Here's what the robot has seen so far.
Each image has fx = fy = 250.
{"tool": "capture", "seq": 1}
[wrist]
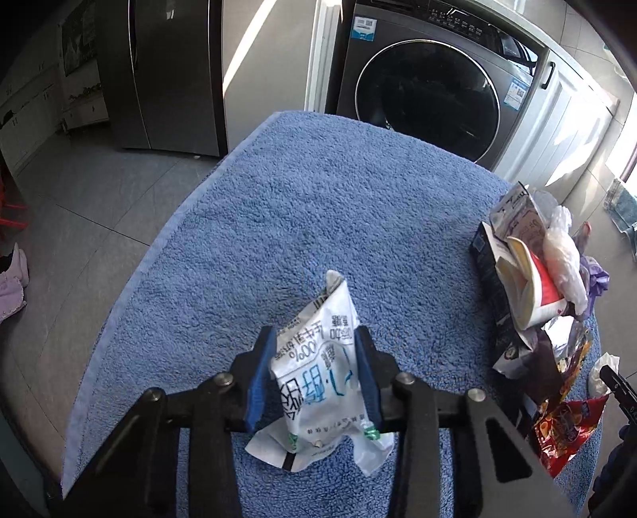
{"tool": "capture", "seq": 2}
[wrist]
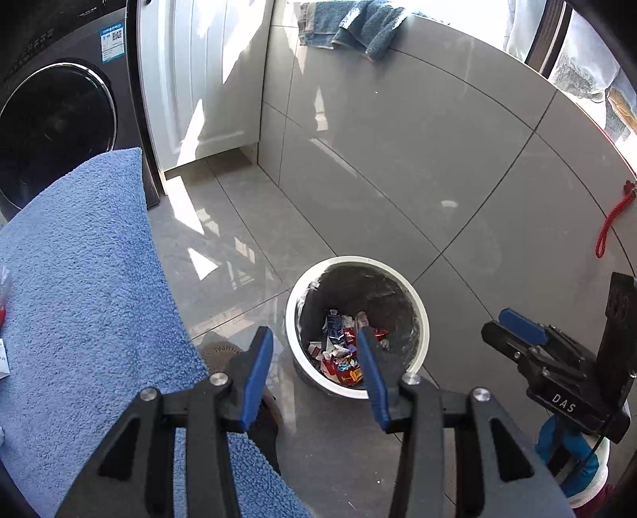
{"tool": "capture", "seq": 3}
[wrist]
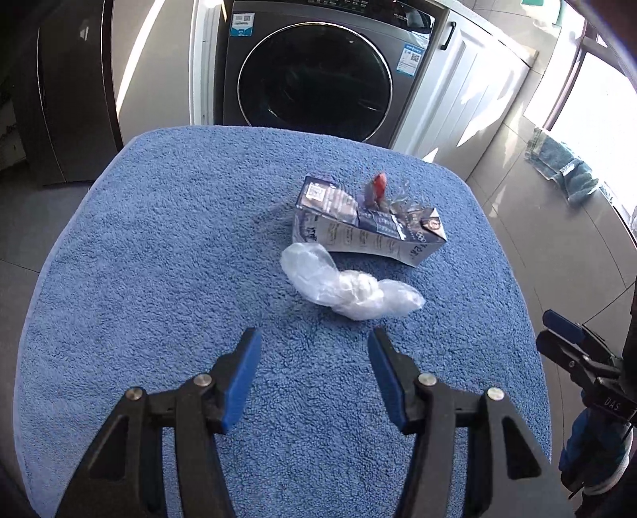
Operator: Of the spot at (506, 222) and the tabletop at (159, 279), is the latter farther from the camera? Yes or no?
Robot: No
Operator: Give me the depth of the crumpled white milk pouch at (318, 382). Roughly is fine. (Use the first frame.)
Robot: About 4 inches
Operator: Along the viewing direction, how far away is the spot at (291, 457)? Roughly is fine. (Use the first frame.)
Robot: About 4 inches
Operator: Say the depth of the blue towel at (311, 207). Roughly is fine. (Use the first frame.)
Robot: About 8 inches
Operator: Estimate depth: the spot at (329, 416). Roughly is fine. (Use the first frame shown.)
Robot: About 4 inches
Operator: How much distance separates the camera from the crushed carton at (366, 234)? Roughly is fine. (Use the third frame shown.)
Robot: About 7 inches
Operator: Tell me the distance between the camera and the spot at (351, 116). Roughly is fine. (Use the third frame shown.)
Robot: About 26 inches
